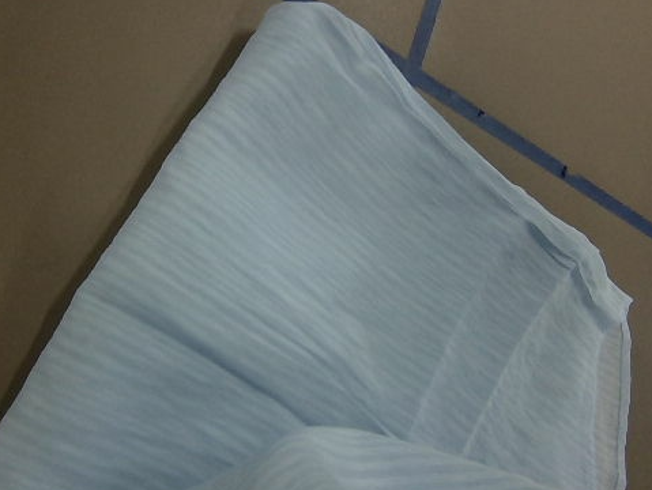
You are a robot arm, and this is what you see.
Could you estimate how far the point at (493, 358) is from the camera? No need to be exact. 36 cm
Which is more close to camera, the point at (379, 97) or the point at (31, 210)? the point at (31, 210)
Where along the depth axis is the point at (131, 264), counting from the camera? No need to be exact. 25 cm
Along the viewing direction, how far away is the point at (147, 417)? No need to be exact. 25 cm
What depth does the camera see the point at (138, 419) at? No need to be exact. 25 cm
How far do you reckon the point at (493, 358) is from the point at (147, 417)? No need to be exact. 20 cm
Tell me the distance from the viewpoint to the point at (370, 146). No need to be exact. 32 cm
